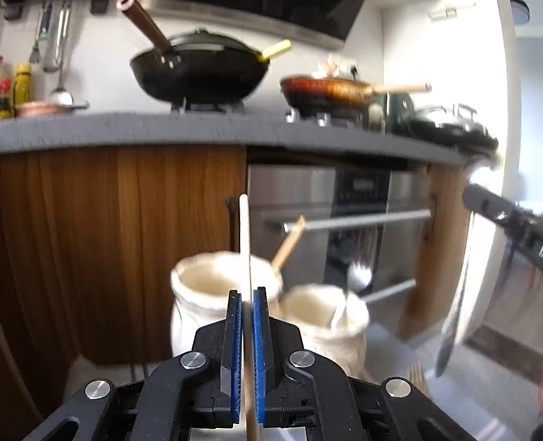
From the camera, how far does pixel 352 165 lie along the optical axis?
681 millimetres

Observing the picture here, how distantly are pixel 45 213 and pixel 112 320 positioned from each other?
0.710ft

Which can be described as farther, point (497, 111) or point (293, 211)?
point (497, 111)

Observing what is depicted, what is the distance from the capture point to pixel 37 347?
39.8cm

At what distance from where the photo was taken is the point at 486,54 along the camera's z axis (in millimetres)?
881

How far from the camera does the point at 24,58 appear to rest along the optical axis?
62.8 centimetres

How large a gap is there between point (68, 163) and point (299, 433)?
449mm

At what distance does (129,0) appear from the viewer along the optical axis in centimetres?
35.1

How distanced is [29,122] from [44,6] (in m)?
0.689

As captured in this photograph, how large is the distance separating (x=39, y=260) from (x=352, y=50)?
1447 mm

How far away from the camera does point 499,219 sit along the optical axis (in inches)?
6.46

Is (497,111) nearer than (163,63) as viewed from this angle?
No

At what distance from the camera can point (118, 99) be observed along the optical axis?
33.50 inches

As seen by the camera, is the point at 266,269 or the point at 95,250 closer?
the point at 266,269

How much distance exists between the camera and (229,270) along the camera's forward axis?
10.36 inches

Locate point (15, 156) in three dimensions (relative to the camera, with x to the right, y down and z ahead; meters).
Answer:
(-0.365, -0.095, 0.324)

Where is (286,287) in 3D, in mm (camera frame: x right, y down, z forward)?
(31, 140, 639)

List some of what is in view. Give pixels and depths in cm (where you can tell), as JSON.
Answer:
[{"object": "wooden chopstick", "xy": [246, 254], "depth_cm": 15.1}, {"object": "fork", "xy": [352, 289]}, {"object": "cream ceramic holder", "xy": [220, 294]}]
